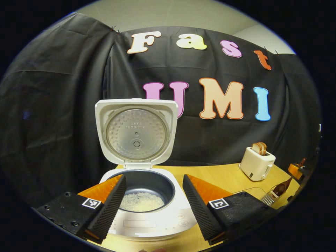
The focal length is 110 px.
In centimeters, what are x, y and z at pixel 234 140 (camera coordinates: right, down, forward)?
(46.8, 10.7, 67.5)

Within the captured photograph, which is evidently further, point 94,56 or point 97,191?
point 94,56

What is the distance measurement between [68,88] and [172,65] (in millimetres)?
634

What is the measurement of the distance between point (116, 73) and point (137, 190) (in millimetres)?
814

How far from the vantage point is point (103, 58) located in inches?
22.77

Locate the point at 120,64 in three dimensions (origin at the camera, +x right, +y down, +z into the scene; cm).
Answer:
(-33.8, -52.6, 66.6)

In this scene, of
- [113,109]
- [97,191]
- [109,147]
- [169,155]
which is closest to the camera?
[97,191]

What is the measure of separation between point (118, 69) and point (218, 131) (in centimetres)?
85.8

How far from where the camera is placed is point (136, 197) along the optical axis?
0.936 feet

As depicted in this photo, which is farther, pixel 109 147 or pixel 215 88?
pixel 215 88

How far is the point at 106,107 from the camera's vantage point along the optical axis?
25.3cm

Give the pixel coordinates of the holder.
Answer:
(268,199)

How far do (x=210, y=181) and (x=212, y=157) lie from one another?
28.8 centimetres

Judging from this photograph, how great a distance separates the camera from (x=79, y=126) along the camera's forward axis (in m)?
0.487

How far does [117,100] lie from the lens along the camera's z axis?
261 millimetres

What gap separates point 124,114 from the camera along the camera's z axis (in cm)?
27.7

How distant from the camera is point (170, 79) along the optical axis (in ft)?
2.152

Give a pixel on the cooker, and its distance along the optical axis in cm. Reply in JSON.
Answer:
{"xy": [145, 196], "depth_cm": 30.0}

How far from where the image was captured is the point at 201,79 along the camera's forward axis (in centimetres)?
62.1
